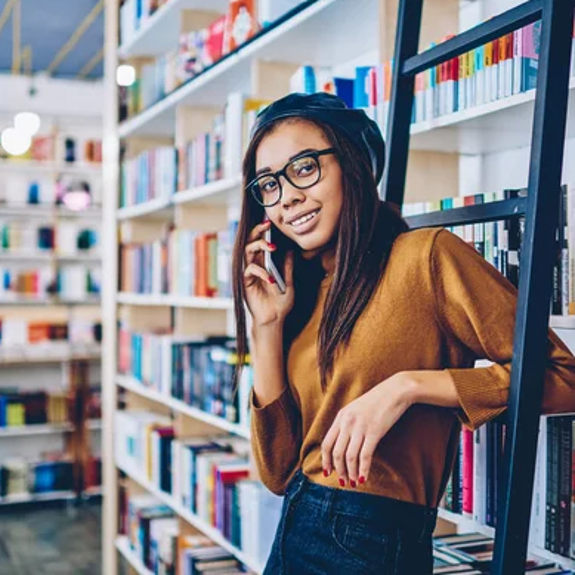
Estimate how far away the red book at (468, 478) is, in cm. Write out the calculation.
Edges: (467, 429), (467, 514)
True span: about 15.9 cm
Apparent span = 514 - 429 = 85 px
Focal length: about 910 px
Depth = focal length * true span / apparent span = 910 * 15.9 / 85 = 170.2 cm
